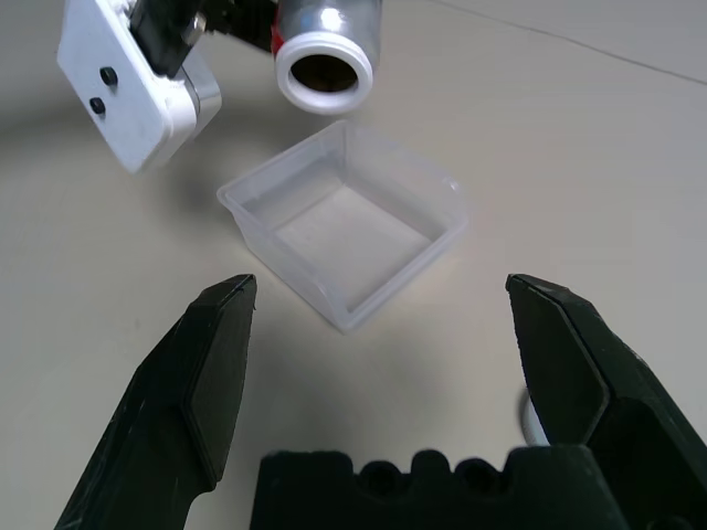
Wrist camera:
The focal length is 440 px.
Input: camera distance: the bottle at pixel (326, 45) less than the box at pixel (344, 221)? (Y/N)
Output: Y
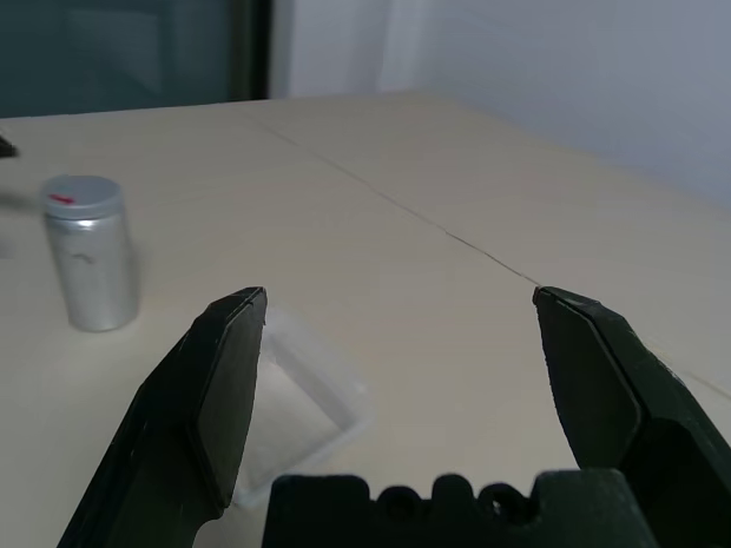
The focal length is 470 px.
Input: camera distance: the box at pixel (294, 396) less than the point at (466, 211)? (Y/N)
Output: Y
